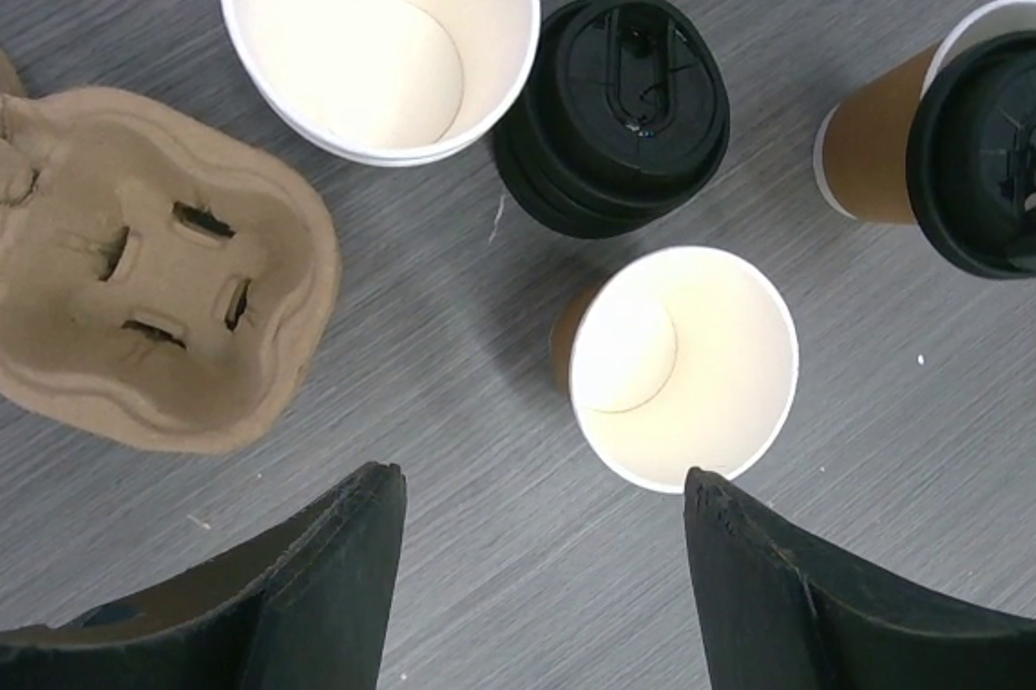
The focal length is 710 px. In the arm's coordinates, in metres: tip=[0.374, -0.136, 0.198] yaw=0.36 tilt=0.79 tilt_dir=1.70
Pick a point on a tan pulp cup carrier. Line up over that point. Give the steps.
Tan pulp cup carrier: at (160, 259)
Spot straight below the gripper: (456, 383)
Gap right in the picture: about -0.111 m
Gap up in the picture: about 0.052 m
Picture right, in the arm's axes = (cos(yaw), sin(yaw)) = (cos(0.36), sin(0.36)) = (0.936, 0.352)
Picture up, in the arm's axes = (-sin(yaw), cos(yaw)) = (-0.352, 0.936)
Move = gap right * picture right + gap up * picture up = -0.111 * (0.936, 0.352) + 0.052 * (-0.352, 0.936) = (-0.122, 0.010) m
Target = tip + move = (0.374, -0.136) + (-0.122, 0.010) = (0.252, -0.126) m
Distance to move = sqrt((-0.122)^2 + 0.010^2) = 0.122 m
Lined up to begin with (within 0.02 m)? 0.122 >= 0.02, so no
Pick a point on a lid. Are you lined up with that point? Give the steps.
Lid: at (1024, 118)
Spot straight below the gripper: (456, 383)
Gap right in the picture: about 0.183 m
Gap up in the picture: about 0.100 m
Picture right, in the arm's axes = (cos(yaw), sin(yaw)) = (cos(0.36), sin(0.36)) = (0.936, 0.352)
Picture up, in the arm's axes = (-sin(yaw), cos(yaw)) = (-0.352, 0.936)
Move = gap right * picture right + gap up * picture up = 0.183 * (0.936, 0.352) + 0.100 * (-0.352, 0.936) = (0.136, 0.158) m
Target = tip + move = (0.374, -0.136) + (0.136, 0.158) = (0.510, 0.022) m
Distance to move = sqrt(0.136^2 + 0.158^2) = 0.208 m
Lined up (within 0.02 m)? 0.208 >= 0.02, so no
